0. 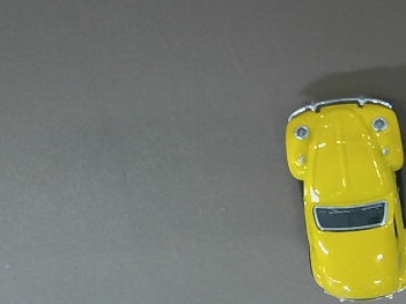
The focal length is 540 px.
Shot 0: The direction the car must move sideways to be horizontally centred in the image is left.
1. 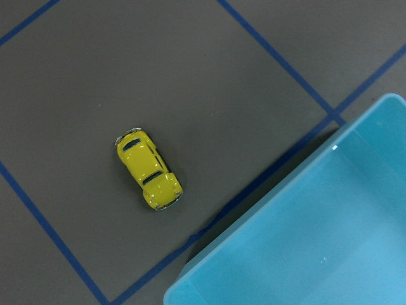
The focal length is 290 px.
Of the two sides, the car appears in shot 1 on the left.
